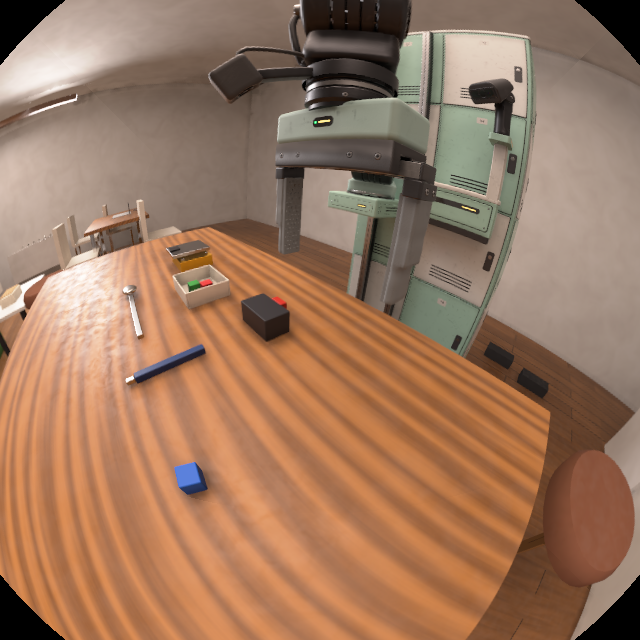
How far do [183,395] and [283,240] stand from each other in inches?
11.91

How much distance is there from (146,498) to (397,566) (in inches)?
12.30

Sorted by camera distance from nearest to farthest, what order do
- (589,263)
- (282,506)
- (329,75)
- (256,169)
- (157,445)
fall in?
1. (329,75)
2. (282,506)
3. (157,445)
4. (589,263)
5. (256,169)

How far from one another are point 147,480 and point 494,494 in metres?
0.480

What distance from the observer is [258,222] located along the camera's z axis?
16.249ft

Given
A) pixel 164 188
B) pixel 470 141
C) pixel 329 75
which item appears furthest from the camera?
pixel 164 188

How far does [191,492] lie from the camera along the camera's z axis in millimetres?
219

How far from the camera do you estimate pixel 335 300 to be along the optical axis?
0.651 metres

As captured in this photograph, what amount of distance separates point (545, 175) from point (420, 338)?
8.145 ft

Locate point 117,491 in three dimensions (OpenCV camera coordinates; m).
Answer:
(-0.268, 0.227, 0.189)

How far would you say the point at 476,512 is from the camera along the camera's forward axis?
8.30 inches

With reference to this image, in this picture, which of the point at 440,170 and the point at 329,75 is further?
the point at 440,170

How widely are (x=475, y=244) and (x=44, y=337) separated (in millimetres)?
1292

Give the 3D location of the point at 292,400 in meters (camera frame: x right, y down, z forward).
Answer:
(-0.043, 0.127, 0.372)

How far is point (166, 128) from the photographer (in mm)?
2992

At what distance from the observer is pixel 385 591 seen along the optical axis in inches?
5.54

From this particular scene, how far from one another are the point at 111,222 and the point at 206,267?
2762mm

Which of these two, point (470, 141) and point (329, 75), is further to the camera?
point (470, 141)

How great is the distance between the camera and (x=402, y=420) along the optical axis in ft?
1.149

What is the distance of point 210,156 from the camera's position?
394.5 centimetres

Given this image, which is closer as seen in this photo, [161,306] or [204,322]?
[204,322]

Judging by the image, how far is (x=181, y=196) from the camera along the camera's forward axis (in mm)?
3987

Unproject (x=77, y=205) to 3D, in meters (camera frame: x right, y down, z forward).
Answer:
(-4.316, -2.038, 2.500)
